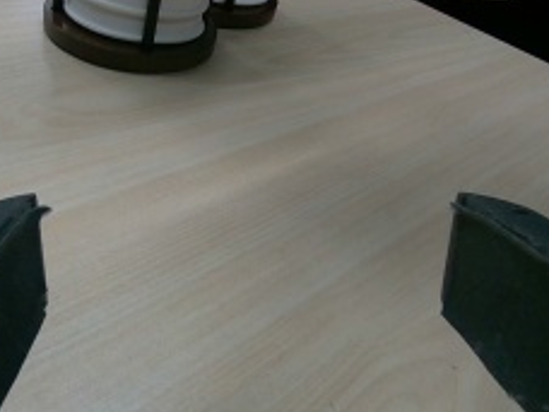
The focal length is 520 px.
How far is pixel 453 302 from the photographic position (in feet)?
0.332

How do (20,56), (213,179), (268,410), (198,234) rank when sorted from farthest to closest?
(20,56) → (213,179) → (198,234) → (268,410)

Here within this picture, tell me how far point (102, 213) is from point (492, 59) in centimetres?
39.2

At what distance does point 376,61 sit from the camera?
0.395m

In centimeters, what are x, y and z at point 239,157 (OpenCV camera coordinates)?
(-1.7, -2.3, 25.1)

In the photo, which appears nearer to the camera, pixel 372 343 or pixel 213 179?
pixel 372 343

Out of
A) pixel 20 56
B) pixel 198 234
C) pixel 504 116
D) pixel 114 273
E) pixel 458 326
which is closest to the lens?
pixel 458 326

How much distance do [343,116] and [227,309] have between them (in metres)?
0.169

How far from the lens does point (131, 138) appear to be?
0.779ft

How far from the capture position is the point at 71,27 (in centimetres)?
27.7

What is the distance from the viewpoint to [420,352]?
192 mm

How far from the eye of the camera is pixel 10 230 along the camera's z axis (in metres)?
0.078

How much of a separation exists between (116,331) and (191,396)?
3.1cm

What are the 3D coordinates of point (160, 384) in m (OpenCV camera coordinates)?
(-0.034, 0.052, 0.151)

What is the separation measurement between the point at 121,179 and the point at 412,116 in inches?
7.86

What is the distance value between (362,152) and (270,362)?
0.488 feet

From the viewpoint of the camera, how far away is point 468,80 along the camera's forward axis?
41.4 centimetres

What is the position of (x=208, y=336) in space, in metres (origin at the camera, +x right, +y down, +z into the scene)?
(-0.022, 0.042, 0.169)

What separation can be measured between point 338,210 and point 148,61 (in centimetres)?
13.4

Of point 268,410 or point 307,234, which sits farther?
point 307,234

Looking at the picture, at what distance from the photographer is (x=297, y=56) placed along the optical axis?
36.3 centimetres

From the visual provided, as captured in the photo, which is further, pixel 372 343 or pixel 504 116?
pixel 504 116

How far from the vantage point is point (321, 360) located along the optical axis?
0.578 feet
